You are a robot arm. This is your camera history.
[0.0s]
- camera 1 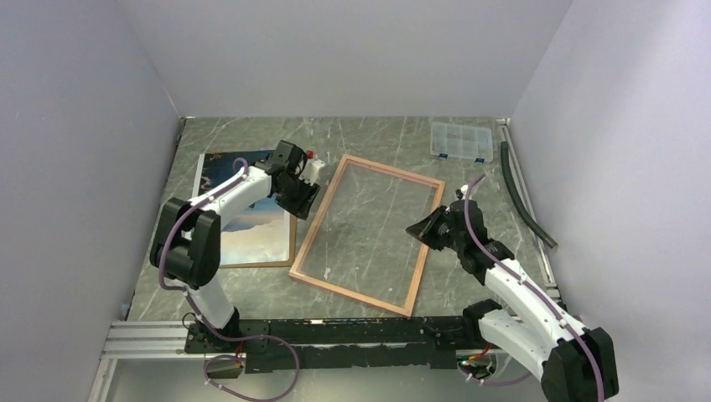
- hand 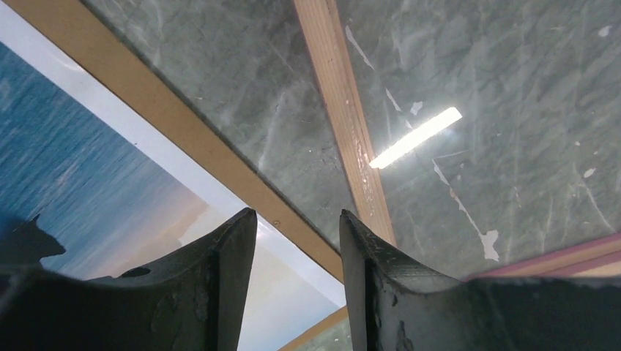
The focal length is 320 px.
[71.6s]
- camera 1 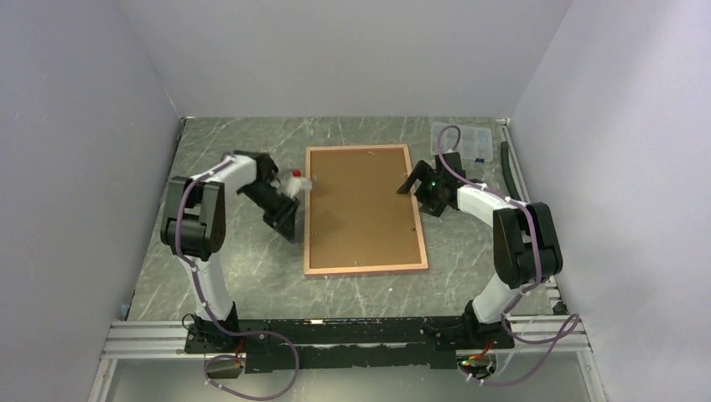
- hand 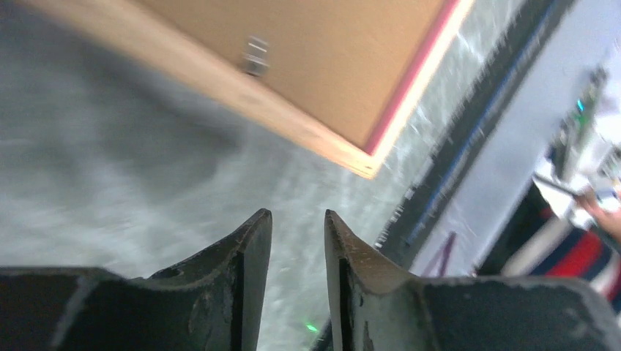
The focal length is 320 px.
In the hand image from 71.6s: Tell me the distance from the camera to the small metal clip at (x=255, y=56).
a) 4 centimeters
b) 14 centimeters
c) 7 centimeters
b) 14 centimeters
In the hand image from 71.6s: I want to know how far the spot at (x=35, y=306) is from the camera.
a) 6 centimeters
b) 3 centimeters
b) 3 centimeters
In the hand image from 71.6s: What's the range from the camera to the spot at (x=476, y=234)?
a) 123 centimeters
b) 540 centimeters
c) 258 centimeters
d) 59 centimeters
d) 59 centimeters
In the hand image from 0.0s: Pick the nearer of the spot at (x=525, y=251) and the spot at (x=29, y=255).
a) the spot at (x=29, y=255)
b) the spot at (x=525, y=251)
a) the spot at (x=29, y=255)
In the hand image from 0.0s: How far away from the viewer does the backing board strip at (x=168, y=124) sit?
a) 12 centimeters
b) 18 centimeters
b) 18 centimeters
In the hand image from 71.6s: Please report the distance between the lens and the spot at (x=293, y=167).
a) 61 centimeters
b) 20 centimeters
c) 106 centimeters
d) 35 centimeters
b) 20 centimeters
